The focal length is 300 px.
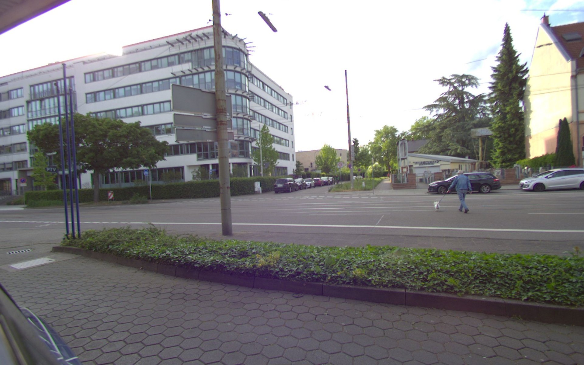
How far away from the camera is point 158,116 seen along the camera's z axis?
144 ft

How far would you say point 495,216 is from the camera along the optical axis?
10.7 metres

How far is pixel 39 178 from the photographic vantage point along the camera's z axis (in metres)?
42.8

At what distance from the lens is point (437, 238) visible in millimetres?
7561

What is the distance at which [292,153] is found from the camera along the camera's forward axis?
240 ft

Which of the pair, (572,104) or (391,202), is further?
(572,104)

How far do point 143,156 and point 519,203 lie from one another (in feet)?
99.1

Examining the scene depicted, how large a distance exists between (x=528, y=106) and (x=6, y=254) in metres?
47.0

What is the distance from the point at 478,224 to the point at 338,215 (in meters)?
5.34

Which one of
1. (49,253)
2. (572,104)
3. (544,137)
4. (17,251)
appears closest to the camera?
(49,253)

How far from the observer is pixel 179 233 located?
10570 millimetres

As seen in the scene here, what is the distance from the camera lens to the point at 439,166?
4100 centimetres

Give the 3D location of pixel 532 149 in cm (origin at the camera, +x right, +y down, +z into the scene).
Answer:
(2877, -364, 3565)

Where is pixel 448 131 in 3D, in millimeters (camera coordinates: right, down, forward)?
(36534, -10929, 68762)

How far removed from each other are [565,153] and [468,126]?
47.0m

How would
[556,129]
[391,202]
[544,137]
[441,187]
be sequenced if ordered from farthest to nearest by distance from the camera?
[544,137] > [556,129] > [441,187] > [391,202]

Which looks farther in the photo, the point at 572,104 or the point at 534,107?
the point at 534,107

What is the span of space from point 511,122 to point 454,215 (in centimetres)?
3529

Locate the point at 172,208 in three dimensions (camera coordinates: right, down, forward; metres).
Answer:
(-8.86, 2.02, 23.27)

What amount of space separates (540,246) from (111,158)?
32.6 metres

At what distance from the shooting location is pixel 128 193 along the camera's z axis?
117ft

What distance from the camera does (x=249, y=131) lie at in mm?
44353

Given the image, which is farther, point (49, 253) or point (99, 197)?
point (99, 197)
